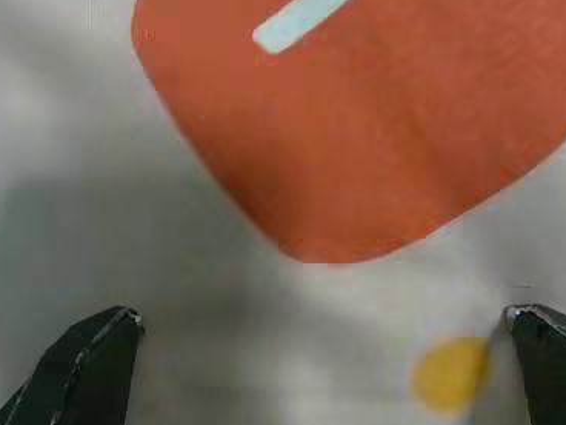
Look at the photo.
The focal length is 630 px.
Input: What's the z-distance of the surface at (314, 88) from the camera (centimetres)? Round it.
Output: 9cm
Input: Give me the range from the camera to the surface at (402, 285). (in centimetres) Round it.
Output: 10cm
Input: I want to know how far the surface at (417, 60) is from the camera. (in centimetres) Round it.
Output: 9cm
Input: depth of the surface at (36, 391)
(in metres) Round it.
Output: 0.08m
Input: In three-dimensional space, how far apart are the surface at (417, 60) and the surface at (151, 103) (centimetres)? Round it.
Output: 4cm
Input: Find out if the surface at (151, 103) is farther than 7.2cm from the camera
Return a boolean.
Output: true
